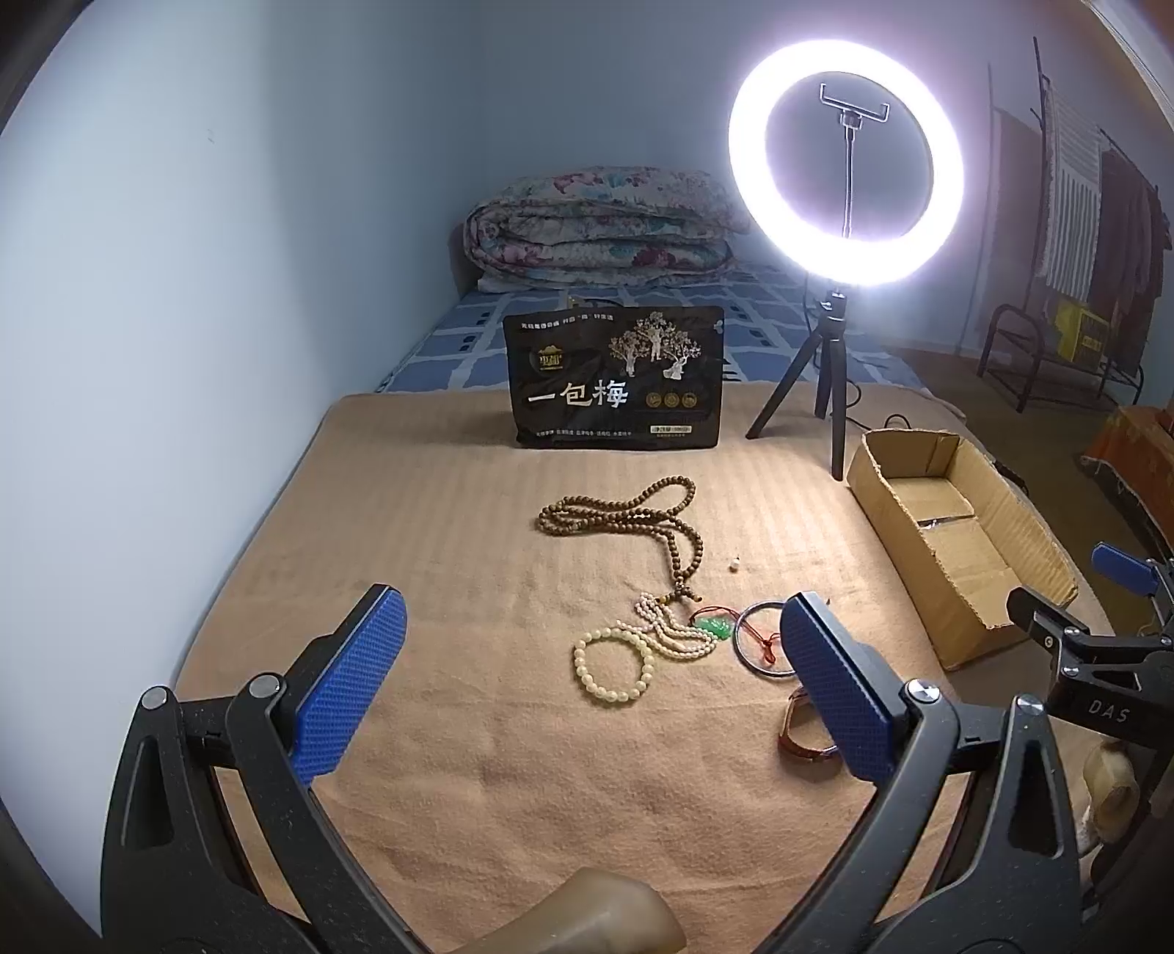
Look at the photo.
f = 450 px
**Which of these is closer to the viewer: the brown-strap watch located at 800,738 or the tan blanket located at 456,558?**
the brown-strap watch

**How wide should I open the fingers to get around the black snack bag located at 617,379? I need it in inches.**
6.2 inches

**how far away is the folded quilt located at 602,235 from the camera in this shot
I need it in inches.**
41.3 inches

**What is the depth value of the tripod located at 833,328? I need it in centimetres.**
42.2 centimetres

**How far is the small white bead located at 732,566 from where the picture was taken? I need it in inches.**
14.3 inches

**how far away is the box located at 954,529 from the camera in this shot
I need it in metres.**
0.362 metres

